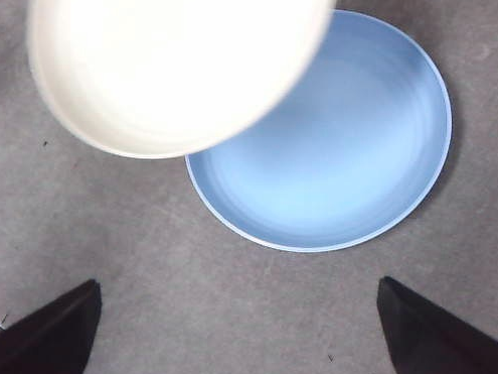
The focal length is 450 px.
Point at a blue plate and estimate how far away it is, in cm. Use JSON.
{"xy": [346, 155], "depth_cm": 35.0}
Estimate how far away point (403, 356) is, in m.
0.106
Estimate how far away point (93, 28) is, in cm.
31.0
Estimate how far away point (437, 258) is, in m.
0.315
